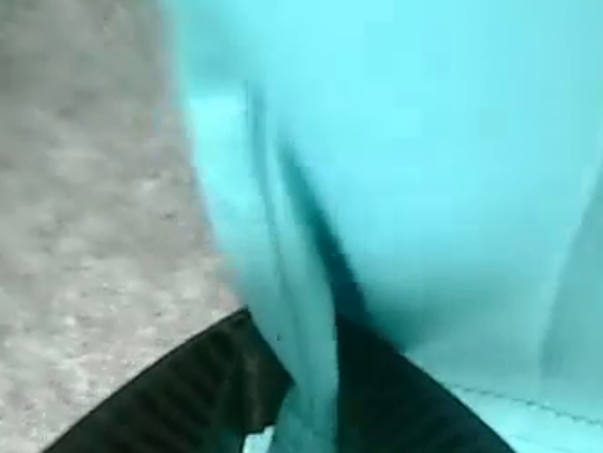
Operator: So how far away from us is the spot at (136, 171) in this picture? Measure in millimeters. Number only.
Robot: 102
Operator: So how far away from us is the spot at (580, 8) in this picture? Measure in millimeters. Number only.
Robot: 82
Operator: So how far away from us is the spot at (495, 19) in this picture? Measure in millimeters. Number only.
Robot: 83
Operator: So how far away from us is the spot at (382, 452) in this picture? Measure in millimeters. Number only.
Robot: 99
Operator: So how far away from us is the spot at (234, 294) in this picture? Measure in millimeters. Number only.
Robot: 112
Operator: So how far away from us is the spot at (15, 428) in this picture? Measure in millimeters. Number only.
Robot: 140
